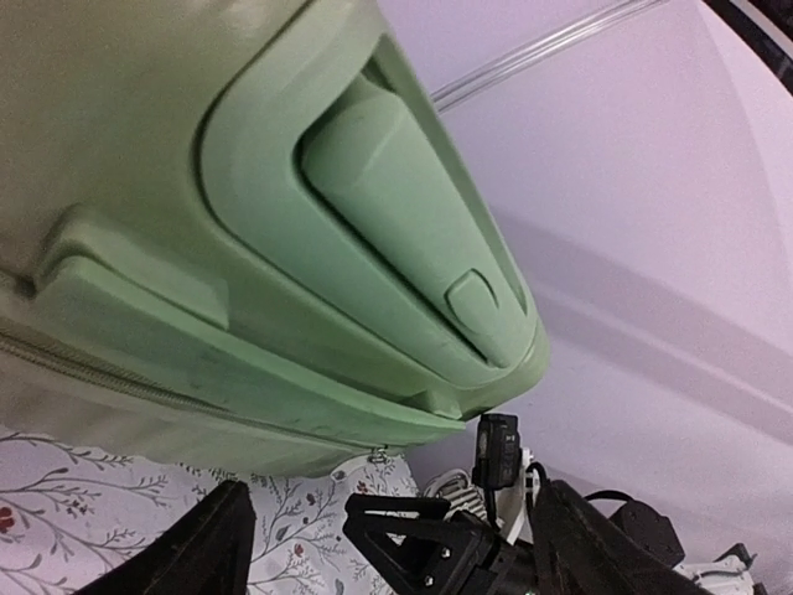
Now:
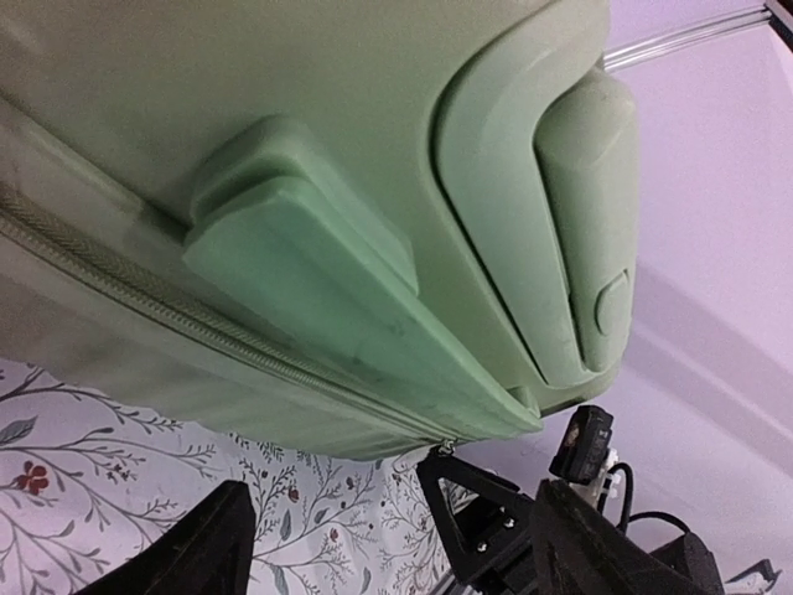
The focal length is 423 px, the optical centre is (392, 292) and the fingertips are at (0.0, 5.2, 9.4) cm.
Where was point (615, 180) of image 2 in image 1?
[398, 192]
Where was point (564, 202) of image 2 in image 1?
[355, 221]
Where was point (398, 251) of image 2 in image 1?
[201, 291]
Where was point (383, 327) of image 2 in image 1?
[197, 358]
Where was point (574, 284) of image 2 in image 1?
[420, 291]
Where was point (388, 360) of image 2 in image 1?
[222, 384]
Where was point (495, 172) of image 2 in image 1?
[264, 211]
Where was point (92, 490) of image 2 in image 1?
[54, 525]
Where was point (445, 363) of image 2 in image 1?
[279, 383]
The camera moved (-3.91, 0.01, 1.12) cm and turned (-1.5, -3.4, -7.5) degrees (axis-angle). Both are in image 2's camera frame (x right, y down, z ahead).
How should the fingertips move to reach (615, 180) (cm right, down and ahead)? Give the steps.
Match in image 1: (398, 192)
Lens distortion: too large to triangulate
Depth ~ 8.2 cm
Right of the camera ~ 4.9 cm
Down from the camera ~ -2.4 cm
Offset = (right, down, depth) - fingertips = (4.9, -2.4, 8.2) - (0.0, 5.2, 9.4) = (4.9, -7.6, -1.2) cm
Would the fingertips close on that exact spot? no
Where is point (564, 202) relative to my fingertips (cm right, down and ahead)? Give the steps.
Match in image 1: (355, 221)
Lens distortion: small
Corrected for the turn = (355, 221) rotated by (1.5, 3.4, 7.5) degrees = (390, 207)
Disparity in x = 390 - 564 = -174 px
Pixels from centre = 390 - 392 = -2 px
Depth = (focal length * move right - pixels from centre * move ahead) / disparity = (423 * (-3.91) - (-2) * 1.12) / (-174) = (-1653.93 - (-2.24)) / (-174) = -1651.69 / (-174) = 9.5 cm
Right of the camera ~ 4.1 cm
Down from the camera ~ -2.2 cm
Offset = (right, down, depth) - fingertips = (4.1, -2.2, 9.5) - (0.0, 5.2, 9.4) = (4.1, -7.4, 0.1) cm
Would the fingertips close on that exact spot? no
